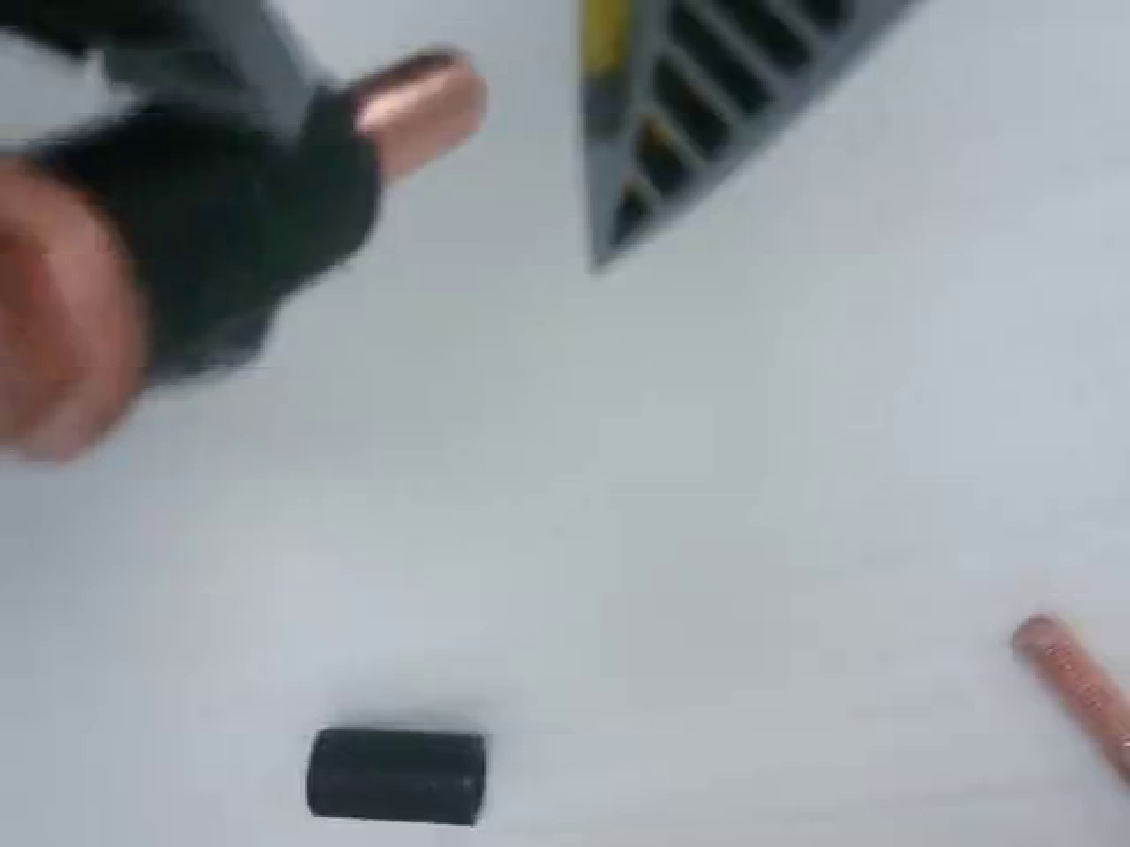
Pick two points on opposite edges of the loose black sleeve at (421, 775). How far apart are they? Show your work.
Physical size ≈ 5.2 cm
Edge pixels: (308, 770), (484, 779)
Apparent size = √((484 − 308)² + (779 − 770)²) = 176 px
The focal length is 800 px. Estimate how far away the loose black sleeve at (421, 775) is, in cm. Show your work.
Depth = focal length × physical size ÷ apparent size = 800 × 5.2 ÷ 176 = 23.6 cm
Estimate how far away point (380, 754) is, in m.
0.24
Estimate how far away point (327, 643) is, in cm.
26.0
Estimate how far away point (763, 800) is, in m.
0.23
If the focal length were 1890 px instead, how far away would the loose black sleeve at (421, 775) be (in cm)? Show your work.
Depth = focal length × physical size ÷ apparent size = 1890 × 5.2 ÷ 176 = 55.8 cm
